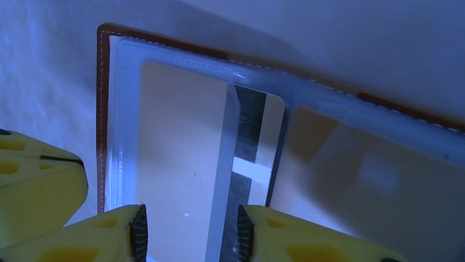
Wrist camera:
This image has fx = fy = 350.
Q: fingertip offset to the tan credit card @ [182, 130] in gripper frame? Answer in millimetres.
4 millimetres to the left, 4 millimetres up and 38 millimetres forward from the fingertips.

